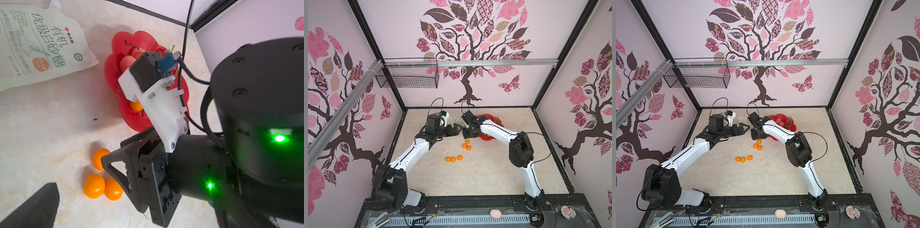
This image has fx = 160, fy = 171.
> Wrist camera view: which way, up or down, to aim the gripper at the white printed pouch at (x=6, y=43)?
Up.
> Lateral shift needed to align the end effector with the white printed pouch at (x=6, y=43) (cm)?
Left: 18.8 cm.
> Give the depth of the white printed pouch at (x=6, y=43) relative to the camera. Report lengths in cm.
24.5 cm.
